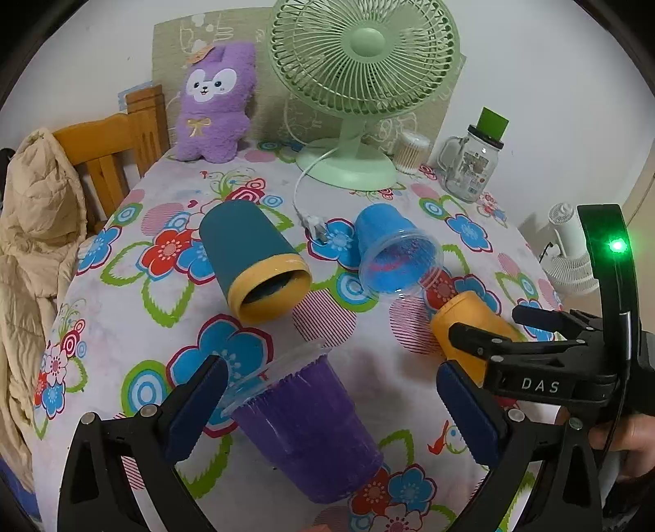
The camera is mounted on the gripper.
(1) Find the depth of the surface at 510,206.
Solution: It's about 0.593 m away.
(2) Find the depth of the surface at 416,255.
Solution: It's about 0.242 m away.
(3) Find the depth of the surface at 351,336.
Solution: It's about 0.206 m away.
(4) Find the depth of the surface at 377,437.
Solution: It's about 0.158 m away.
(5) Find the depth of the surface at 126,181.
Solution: It's about 0.416 m away.
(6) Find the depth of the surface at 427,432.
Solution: It's about 0.162 m away.
